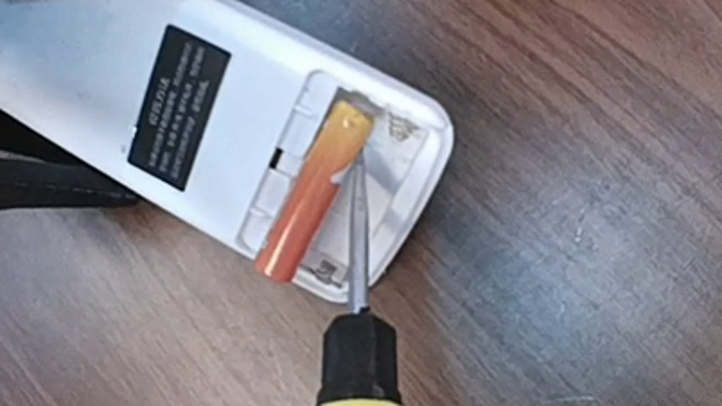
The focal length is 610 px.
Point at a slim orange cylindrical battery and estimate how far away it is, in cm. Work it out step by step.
Location: (347, 128)
Opposite edges: (272, 276), (357, 108)
Apparent size = sqrt((357 - 272)^2 + (276 - 108)^2) = 188 px
Real size ≈ 4.2 cm
Depth = focal length * real size / apparent size = 610 * 4.2 / 188 = 13.6 cm
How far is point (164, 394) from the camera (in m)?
0.163
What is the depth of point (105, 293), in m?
0.171
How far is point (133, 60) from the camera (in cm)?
13.2
